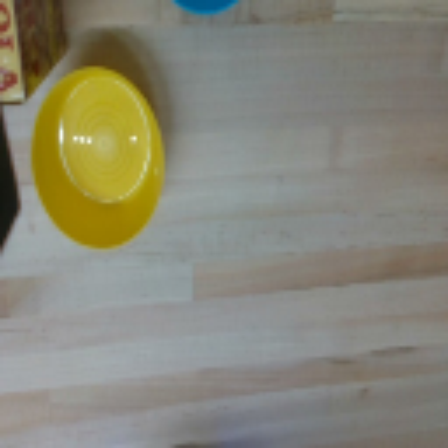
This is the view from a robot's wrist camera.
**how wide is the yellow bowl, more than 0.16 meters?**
Nope.

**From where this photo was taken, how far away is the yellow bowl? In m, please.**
0.420 meters.

